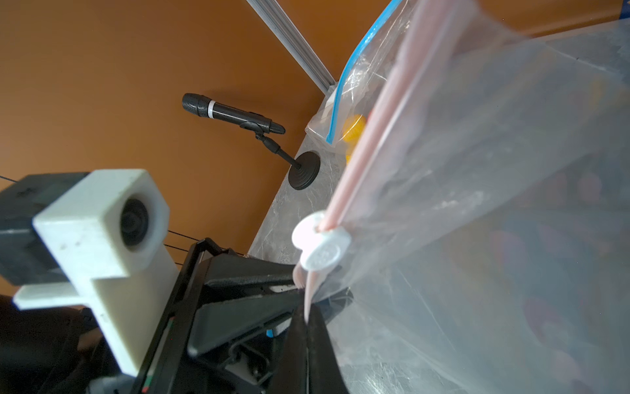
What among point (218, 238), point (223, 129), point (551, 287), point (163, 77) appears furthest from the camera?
point (218, 238)

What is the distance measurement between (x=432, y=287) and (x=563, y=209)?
7.12 inches

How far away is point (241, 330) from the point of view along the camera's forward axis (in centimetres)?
10.4

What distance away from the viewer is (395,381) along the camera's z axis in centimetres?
32.4

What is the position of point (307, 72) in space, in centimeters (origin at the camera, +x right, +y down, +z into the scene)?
(-2.7, -38.8, 72.9)

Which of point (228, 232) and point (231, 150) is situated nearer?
point (231, 150)

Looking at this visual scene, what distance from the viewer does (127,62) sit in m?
0.448

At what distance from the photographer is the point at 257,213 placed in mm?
714

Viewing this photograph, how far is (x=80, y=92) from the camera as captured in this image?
0.414 m

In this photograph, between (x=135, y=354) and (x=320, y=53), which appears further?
(x=320, y=53)

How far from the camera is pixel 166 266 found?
0.127 metres

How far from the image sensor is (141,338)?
105 mm

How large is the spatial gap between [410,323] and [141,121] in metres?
0.647

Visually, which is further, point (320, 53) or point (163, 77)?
point (320, 53)

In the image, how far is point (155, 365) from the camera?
0.330ft

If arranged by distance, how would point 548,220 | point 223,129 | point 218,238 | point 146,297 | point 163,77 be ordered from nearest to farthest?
1. point 146,297
2. point 548,220
3. point 163,77
4. point 223,129
5. point 218,238

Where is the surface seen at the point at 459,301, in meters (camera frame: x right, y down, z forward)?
(0.197, 0.133, 0.313)

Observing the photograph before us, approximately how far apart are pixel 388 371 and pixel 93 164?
2.160 feet

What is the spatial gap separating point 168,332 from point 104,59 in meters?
0.571

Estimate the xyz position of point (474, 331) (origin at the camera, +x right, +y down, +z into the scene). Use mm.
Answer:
(203, 159, 292)

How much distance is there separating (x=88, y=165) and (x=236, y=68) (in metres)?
0.398

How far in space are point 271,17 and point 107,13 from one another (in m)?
0.372

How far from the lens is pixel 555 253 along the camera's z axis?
0.274 metres
